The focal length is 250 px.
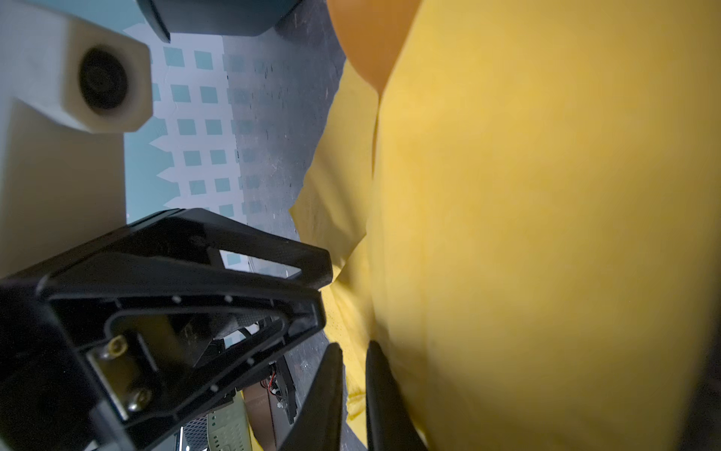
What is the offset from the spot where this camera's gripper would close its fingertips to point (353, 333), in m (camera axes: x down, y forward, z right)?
(-0.001, 0.019, 0.001)

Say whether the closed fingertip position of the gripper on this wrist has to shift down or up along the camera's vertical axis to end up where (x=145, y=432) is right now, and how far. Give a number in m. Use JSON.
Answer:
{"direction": "down", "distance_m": 0.020}

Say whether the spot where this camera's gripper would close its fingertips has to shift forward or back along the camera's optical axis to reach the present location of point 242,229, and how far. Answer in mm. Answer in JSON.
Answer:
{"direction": "forward", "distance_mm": 28}

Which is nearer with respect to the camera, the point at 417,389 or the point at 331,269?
the point at 417,389

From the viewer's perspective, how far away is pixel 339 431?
7.1 cm

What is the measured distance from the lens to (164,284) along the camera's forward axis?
0.079 meters

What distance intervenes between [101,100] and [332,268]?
0.341ft

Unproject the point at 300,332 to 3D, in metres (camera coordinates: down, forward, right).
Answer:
(0.040, 0.092, -0.019)

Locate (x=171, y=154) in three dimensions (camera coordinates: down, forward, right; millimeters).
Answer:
(-120, 527, -381)

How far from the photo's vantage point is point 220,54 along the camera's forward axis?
20.56 inches

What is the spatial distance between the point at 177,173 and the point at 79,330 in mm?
563

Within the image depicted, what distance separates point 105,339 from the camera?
0.078 m

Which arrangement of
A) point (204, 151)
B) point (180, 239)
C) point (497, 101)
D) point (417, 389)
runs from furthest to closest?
point (204, 151), point (180, 239), point (417, 389), point (497, 101)

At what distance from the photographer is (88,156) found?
9.6 centimetres

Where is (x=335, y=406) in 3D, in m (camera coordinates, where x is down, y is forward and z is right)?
(0.049, 0.068, -0.005)

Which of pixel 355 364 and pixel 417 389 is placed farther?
pixel 355 364

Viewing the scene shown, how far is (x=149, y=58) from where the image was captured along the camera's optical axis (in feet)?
0.317

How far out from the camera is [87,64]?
0.080 metres

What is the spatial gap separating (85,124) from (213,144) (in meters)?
0.541

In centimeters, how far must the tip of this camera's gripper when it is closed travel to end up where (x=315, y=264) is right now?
4.1

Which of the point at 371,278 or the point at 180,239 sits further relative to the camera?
the point at 180,239

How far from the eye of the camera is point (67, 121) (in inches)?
3.10

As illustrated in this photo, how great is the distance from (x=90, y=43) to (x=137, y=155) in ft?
1.818

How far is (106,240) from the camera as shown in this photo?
4.00 inches

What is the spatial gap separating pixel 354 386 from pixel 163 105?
601mm

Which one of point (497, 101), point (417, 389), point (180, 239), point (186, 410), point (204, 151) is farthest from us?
point (204, 151)

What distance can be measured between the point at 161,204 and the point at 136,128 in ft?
1.807
